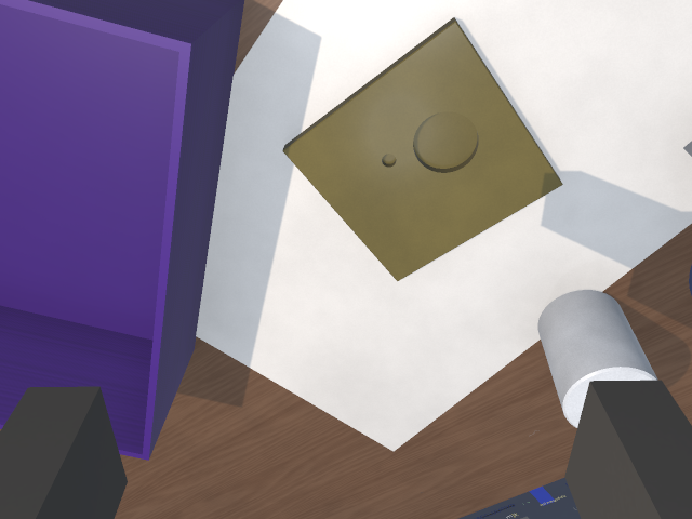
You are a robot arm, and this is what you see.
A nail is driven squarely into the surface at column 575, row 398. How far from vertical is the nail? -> roughly 0 deg
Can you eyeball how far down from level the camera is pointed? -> roughly 57 deg
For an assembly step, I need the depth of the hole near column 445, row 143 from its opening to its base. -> roughly 0.5 cm
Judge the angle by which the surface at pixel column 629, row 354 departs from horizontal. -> roughly 90 deg
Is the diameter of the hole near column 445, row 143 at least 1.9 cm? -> yes
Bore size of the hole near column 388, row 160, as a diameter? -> roughly 0.7 cm
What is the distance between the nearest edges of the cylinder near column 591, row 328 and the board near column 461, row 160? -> roughly 6.8 cm
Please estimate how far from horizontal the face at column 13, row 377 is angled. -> roughly 90 deg
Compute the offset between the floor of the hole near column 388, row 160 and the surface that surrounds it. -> roughly 0.4 cm
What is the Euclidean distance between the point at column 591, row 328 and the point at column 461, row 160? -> roughly 11.5 cm
